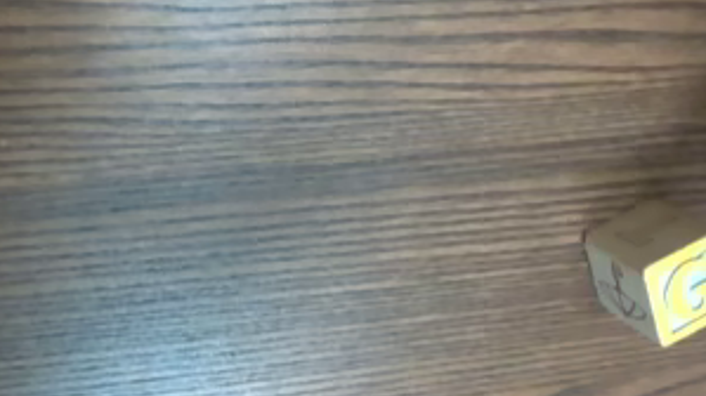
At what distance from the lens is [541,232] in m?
0.259

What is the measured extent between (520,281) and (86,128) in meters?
0.148

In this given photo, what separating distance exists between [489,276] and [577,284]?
34 millimetres

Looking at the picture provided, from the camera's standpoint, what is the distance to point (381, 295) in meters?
0.246

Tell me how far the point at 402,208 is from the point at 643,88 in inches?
3.42

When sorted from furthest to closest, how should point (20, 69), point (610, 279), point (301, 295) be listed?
point (610, 279) > point (301, 295) > point (20, 69)

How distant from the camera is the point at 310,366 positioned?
0.808ft

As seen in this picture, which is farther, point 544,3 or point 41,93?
point 544,3

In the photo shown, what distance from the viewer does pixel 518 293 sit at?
263 millimetres

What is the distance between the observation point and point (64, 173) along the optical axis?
7.98 inches

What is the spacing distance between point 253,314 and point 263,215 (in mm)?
32

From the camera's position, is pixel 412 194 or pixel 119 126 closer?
pixel 119 126

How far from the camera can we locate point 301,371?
246 millimetres

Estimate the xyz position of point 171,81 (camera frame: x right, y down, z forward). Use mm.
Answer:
(-50, -32, 205)

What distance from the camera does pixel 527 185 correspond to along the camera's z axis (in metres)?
0.251

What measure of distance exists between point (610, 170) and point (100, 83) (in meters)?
0.163

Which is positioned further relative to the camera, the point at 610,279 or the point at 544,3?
the point at 610,279

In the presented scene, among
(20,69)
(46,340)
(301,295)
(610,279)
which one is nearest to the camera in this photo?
(20,69)

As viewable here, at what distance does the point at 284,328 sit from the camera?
0.239 m

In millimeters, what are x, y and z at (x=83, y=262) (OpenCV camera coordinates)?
(-77, 19, 212)

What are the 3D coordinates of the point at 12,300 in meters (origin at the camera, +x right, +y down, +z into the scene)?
(-0.096, 0.029, 0.208)

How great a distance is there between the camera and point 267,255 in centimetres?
23.0

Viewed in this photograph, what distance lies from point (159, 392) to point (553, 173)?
5.58 inches
